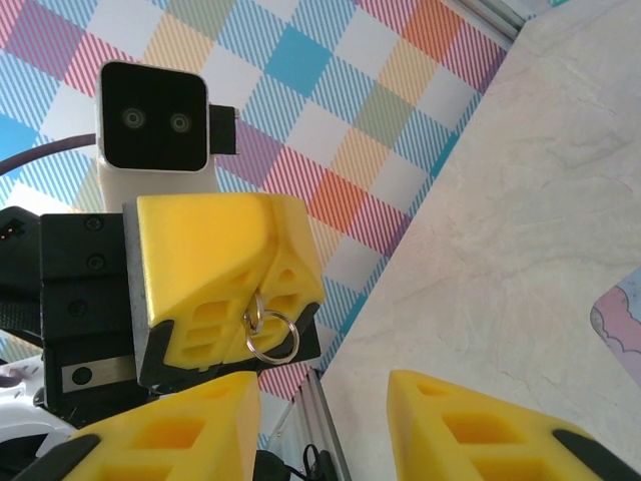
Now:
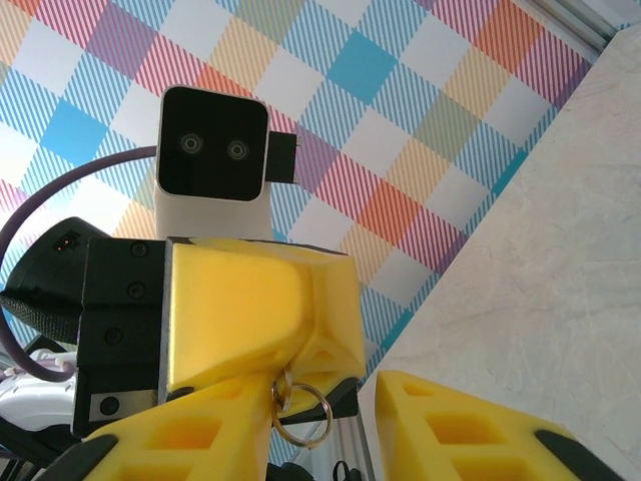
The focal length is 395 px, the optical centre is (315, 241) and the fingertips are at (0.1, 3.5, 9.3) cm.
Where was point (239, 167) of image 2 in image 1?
[183, 139]
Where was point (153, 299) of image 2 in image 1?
[114, 268]
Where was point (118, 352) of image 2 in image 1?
[85, 323]
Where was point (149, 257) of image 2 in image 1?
[105, 229]
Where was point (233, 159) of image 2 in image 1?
[177, 132]
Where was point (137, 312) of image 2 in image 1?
[99, 282]
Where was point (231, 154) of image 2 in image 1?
[174, 127]
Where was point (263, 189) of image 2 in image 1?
[209, 161]
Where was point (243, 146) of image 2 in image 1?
[185, 119]
